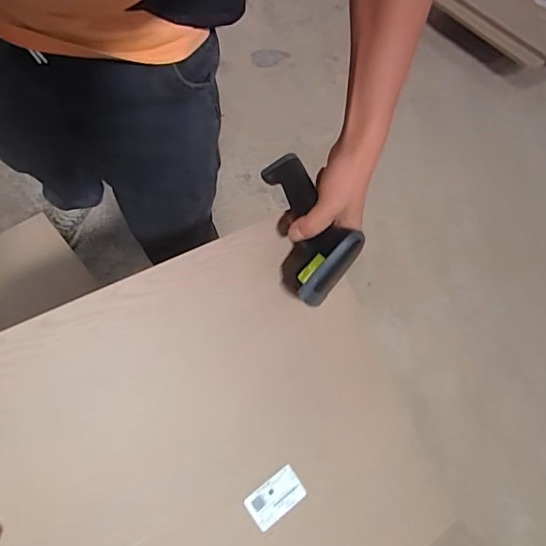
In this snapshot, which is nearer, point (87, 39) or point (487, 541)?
point (87, 39)

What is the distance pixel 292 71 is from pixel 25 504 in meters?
1.794

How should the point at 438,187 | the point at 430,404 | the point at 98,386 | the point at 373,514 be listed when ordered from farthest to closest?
the point at 438,187, the point at 430,404, the point at 373,514, the point at 98,386

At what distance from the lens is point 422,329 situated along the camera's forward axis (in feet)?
4.137

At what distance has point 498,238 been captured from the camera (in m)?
1.534

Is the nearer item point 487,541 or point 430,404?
point 487,541

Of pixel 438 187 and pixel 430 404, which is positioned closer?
pixel 430 404

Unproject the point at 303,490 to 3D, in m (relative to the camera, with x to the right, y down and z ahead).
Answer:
(0.033, 0.237, 0.508)

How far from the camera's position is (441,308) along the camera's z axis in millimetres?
1333

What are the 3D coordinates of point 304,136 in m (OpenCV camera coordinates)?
(0.112, -0.488, 1.662)

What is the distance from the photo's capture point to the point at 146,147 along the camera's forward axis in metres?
0.594

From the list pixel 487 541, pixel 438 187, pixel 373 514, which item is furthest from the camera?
pixel 438 187

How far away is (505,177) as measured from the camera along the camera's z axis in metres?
1.712

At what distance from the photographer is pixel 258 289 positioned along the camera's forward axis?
0.530 m

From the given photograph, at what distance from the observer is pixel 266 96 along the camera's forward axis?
1.784 m

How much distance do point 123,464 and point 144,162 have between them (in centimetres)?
36.2

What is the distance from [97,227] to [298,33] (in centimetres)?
121.9

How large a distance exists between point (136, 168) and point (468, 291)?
1107 mm

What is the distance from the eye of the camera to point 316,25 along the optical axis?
2148mm

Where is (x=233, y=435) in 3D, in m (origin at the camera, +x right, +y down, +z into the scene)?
(-0.043, 0.176, 0.504)

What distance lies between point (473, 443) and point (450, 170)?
998 mm

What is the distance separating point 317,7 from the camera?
2.185 metres

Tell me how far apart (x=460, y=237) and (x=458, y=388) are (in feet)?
1.835
